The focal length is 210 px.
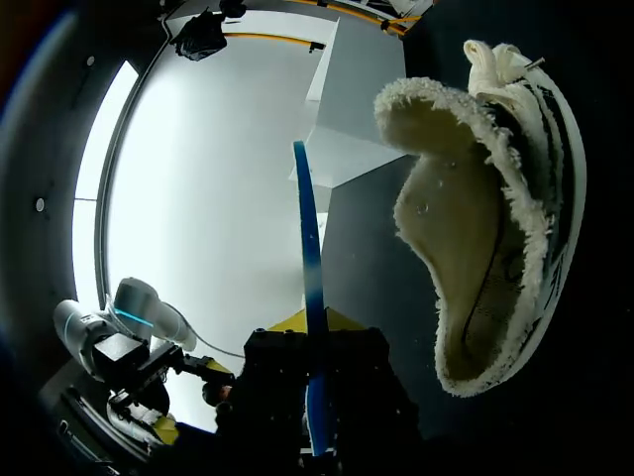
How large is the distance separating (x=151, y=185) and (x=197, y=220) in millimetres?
544

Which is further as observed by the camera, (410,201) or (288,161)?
(288,161)

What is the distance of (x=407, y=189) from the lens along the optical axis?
0.11 meters

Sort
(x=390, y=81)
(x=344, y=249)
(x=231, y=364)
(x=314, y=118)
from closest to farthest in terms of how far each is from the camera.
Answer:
(x=390, y=81) < (x=344, y=249) < (x=314, y=118) < (x=231, y=364)

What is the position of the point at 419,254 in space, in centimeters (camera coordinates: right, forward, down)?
(6.1, 11.6, 1.1)

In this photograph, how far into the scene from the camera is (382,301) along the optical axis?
0.935 feet

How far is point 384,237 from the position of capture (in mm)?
309

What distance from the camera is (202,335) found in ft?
4.57

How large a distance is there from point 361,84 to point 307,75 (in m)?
1.47

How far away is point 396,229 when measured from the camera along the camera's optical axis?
0.920 ft

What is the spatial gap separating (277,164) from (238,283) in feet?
3.01

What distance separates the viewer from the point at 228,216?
1.39 meters

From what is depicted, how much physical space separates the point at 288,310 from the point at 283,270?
349 millimetres

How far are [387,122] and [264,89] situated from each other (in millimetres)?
1661

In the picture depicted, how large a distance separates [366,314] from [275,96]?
1.58 metres

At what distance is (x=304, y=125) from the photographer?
0.59 m

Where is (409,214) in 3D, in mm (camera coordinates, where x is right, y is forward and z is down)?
(52, 113, -12)

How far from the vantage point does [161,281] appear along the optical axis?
129.6 cm

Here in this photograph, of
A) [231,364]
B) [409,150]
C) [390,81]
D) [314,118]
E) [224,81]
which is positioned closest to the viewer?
[409,150]

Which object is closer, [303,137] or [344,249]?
[344,249]

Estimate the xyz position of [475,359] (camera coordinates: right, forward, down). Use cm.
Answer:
(12.7, 11.0, 10.0)

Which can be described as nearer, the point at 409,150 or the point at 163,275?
the point at 409,150

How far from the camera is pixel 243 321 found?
4.898 feet
